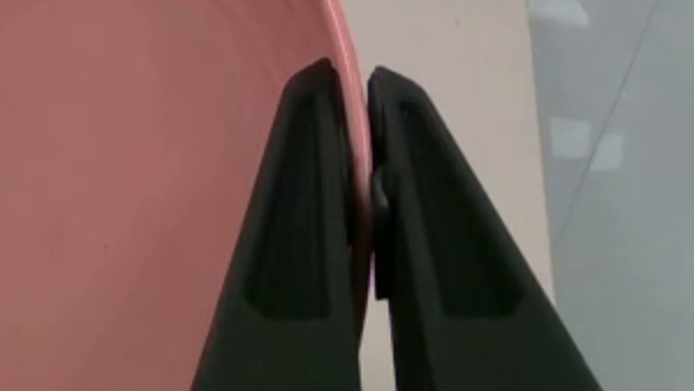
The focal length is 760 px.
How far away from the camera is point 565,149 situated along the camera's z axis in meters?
0.988

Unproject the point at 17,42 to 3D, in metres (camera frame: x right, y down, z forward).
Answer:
(-0.078, -0.036, 0.169)

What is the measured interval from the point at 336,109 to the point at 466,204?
2.5cm

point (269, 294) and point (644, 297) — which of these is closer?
point (269, 294)

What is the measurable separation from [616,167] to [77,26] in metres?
0.930

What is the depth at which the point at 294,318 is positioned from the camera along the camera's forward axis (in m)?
0.079

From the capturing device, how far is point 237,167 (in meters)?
0.141

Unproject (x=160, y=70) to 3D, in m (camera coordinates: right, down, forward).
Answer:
(-0.039, -0.026, 0.152)

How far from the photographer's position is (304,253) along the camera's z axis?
86 millimetres

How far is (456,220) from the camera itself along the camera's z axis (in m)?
0.093

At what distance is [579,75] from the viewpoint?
2.960 feet

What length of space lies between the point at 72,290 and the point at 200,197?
0.039 metres

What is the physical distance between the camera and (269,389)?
71 mm

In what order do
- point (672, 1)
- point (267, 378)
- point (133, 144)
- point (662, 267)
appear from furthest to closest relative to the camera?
point (662, 267) → point (672, 1) → point (133, 144) → point (267, 378)

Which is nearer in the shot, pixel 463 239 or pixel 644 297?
pixel 463 239

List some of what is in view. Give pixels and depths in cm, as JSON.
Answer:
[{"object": "plate", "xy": [79, 158], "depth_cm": 16.2}]

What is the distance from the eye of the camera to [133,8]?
15.5 cm

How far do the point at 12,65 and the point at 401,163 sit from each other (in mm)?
115
